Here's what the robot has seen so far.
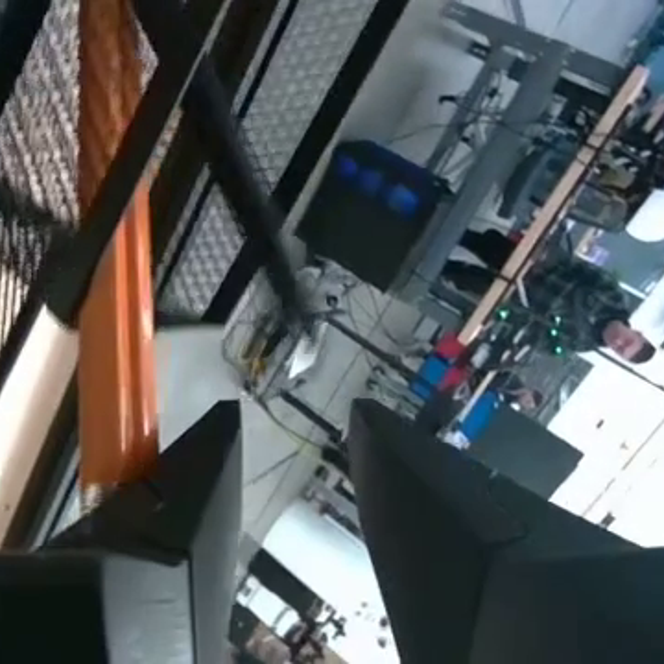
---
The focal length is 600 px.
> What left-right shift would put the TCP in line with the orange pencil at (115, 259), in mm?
Estimate: 31 millimetres left.
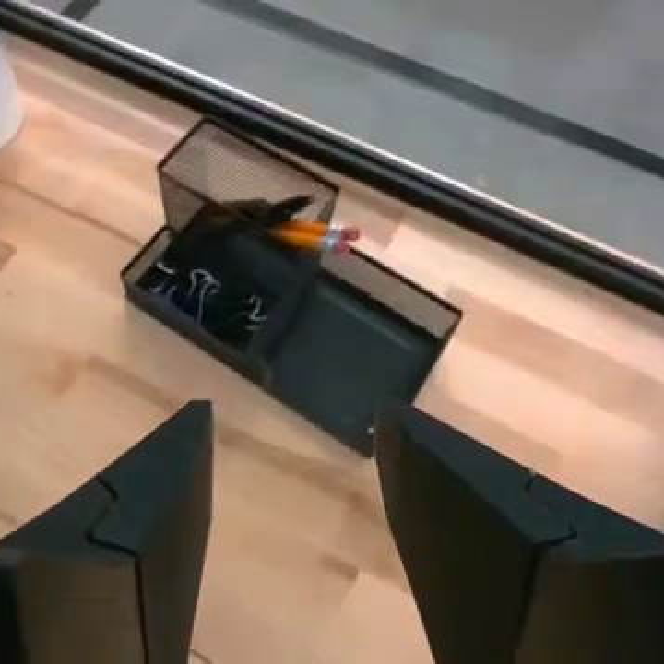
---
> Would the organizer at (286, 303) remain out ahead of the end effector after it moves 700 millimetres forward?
No.
